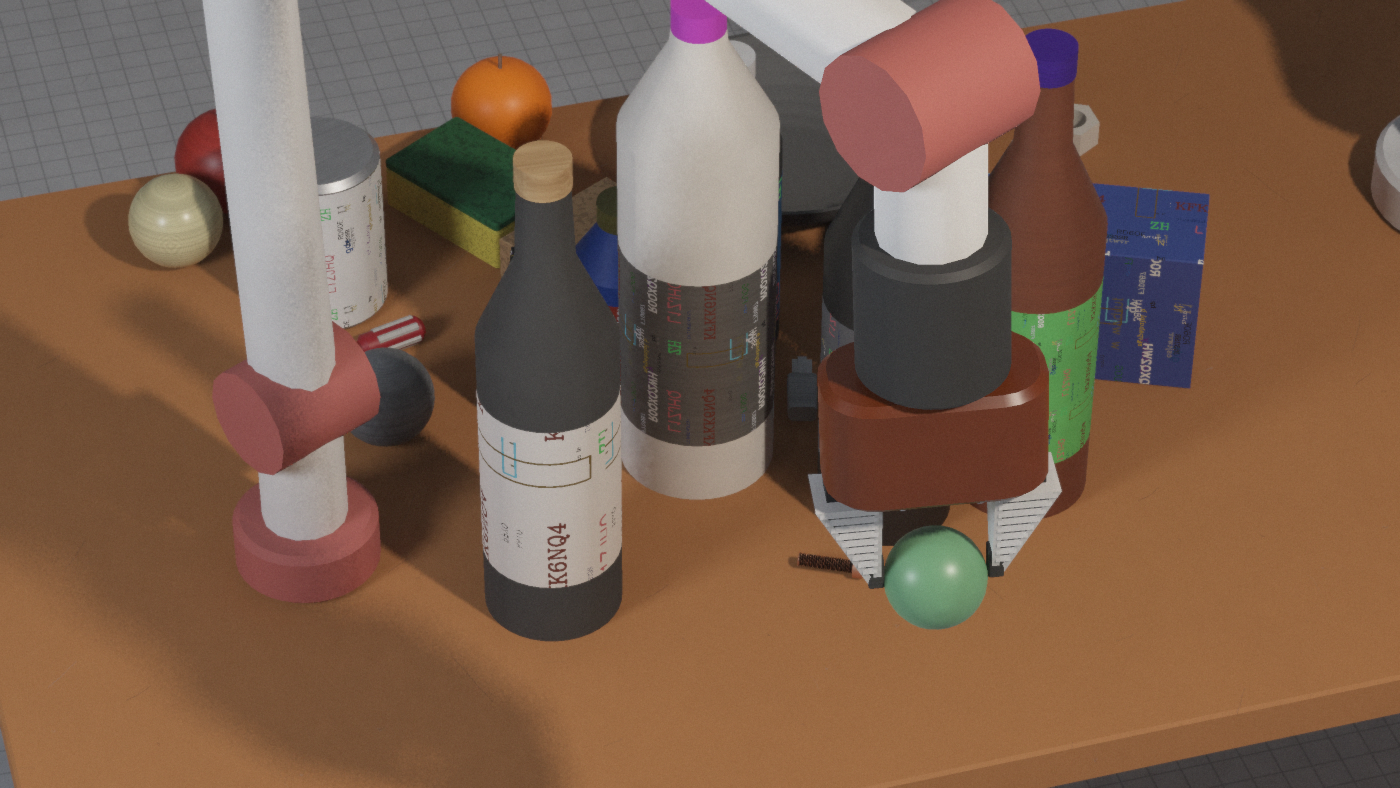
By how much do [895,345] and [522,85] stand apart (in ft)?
2.834

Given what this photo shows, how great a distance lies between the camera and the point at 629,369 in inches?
91.27

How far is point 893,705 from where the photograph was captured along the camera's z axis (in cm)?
222.7

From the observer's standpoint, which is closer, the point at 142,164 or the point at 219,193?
the point at 219,193

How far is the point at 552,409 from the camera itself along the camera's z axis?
2.156 metres

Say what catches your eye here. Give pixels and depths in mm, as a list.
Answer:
- ball (935,577): 1828 mm

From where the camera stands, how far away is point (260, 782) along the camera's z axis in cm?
218.1

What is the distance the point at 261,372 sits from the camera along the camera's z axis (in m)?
2.204

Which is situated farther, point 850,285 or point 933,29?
point 850,285

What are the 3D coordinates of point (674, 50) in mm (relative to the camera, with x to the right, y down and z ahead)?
(-13, -182, 2194)

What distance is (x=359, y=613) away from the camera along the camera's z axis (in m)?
2.280

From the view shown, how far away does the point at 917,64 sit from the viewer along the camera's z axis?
166.6cm

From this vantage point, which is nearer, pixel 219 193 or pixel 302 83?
pixel 302 83

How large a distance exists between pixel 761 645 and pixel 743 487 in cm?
12.9

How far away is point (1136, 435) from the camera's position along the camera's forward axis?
2.397 meters

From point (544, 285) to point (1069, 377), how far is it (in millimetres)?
324

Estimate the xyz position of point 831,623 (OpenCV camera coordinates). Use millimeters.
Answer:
(72, 126, 2275)

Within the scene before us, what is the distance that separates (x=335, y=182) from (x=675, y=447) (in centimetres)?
25.7
